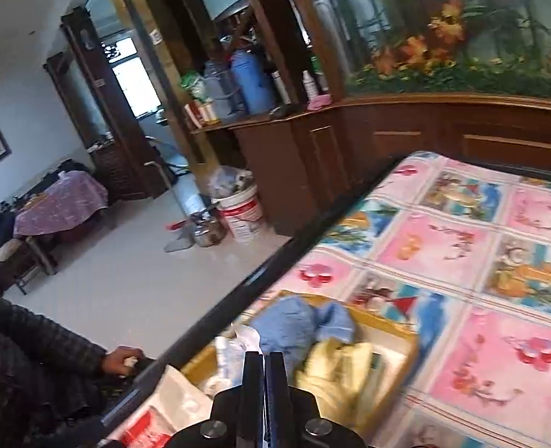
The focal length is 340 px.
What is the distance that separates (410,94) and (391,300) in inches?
43.81

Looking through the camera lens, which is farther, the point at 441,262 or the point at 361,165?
the point at 361,165

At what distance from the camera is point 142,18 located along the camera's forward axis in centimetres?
178.8

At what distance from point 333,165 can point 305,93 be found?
382mm

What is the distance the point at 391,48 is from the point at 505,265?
1.15 m

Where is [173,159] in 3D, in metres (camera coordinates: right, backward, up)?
(-1.222, -3.953, 0.809)

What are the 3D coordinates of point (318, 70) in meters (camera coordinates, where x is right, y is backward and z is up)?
(0.203, -1.471, 0.726)

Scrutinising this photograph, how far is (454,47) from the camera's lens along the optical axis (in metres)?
1.01

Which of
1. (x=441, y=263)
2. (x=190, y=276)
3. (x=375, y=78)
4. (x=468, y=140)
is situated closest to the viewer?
(x=441, y=263)

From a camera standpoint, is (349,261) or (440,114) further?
(440,114)

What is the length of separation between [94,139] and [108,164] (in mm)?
672

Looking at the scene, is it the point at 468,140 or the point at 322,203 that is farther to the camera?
the point at 322,203

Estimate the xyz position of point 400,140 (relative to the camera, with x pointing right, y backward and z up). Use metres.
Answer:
(0.529, -1.343, 0.364)

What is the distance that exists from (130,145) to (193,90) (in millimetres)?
1823

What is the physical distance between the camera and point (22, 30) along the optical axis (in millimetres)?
2810

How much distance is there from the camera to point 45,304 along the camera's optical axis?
249.7 centimetres

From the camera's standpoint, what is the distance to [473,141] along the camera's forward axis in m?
1.10

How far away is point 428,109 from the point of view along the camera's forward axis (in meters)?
1.17

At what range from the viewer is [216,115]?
6.099ft

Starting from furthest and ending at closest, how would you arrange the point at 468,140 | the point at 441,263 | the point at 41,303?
the point at 41,303
the point at 468,140
the point at 441,263

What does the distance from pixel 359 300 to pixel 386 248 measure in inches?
3.82

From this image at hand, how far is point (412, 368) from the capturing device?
28.2cm

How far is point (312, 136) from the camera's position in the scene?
153.8 centimetres
